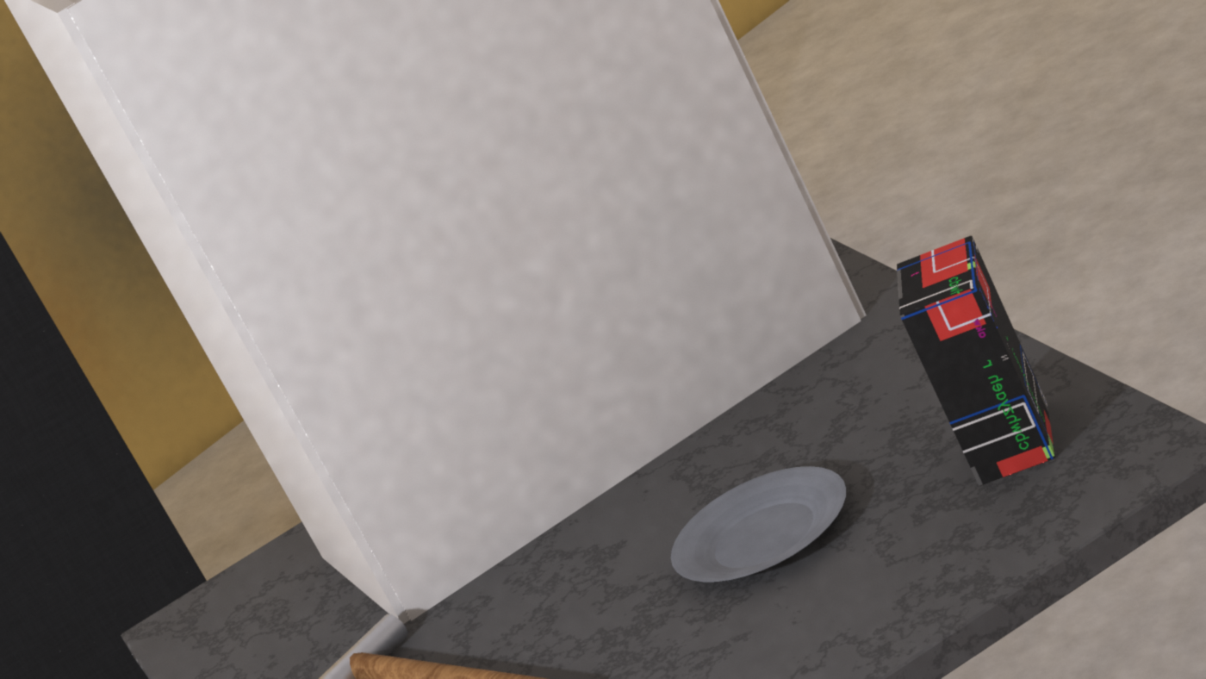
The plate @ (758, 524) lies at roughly nine feet from the camera.
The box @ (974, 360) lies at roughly eight feet from the camera.
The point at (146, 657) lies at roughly ten feet from the camera.
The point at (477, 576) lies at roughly nine feet from the camera.
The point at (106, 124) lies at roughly nine feet from the camera.
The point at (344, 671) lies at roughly nine feet from the camera.
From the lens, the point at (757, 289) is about nine feet away.
